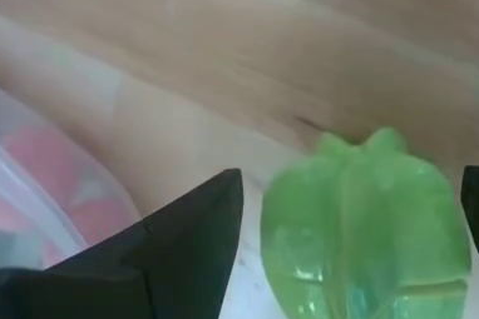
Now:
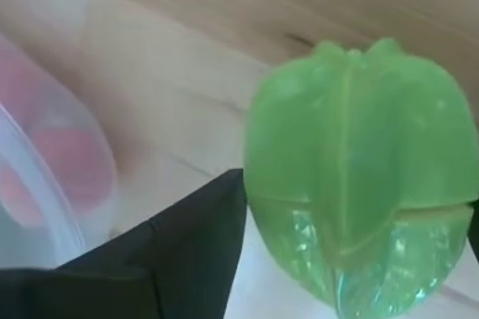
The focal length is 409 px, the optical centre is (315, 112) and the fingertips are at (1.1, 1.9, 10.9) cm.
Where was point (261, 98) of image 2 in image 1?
[273, 187]
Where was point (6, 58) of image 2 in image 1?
[48, 141]
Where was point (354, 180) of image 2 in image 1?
[358, 263]
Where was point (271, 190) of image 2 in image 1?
[287, 270]
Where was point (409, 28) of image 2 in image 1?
[409, 112]
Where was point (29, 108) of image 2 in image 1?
[66, 186]
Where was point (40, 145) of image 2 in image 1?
[76, 219]
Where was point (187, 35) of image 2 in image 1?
[207, 117]
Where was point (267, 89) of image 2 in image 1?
[279, 177]
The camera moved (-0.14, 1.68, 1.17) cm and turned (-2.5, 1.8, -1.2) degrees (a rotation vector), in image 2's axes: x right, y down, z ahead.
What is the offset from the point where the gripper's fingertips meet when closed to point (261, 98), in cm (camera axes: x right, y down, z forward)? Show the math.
In image 1: (273, 187)
Lens distortion: small
Without the rotation = (273, 187) rotated by (2.5, -1.8, 1.2) degrees = (259, 168)
Shift in y = 168 − 98 = 70 px
Pixels from centre = 168 − 112 = 56 px
Depth = (focal length × move down − pixels from centre × move ahead) / shift = (409 × 1.68 − 56 × 1.17) / 70 = (687.12 − 65.52) / 70 = 621.6 / 70 = 8.9 cm
Right of the camera = (x − centre x) × depth / focal length = (261 − 315) × 8.9 / 409 = -1.2 cm
Down from the camera = (y − centre y) × depth / focal length = (98 − 112) × 8.9 / 409 = -0.3 cm
Offset = (right, down, depth) − fingertips = (-1.2, -0.3, 8.9) − (1.1, 1.9, 10.9) = (-2.3, -2.2, -2.0) cm
Would closing now pinch that exact spot? no
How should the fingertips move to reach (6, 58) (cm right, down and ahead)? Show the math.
In image 1: (48, 141)
Lens distortion: small
Without the rotation = (48, 141) rotated by (2.5, -1.8, 1.2) degrees = (29, 118)
Shift in y = 118 − 58 = 60 px
Pixels from centre = 118 − 112 = 6 px
Depth = (focal length × move down − pixels from centre × move ahead) / shift = (409 × 1.68 − 6 × 1.17) / 60 = (687.12 − 7.02) / 60 = 680.1 / 60 = 11.3 cm
Right of the camera = (x − centre x) × depth / focal length = (6 − 315) × 11.3 / 409 = -8.5 cm
Down from the camera = (y − centre y) × depth / focal length = (58 − 112) × 11.3 / 409 = -1.5 cm
Offset = (right, down, depth) − fingertips = (-8.5, -1.5, 11.3) − (1.1, 1.9, 10.9) = (-9.6, -3.4, 0.4) cm
Would closing now pinch that exact spot? no
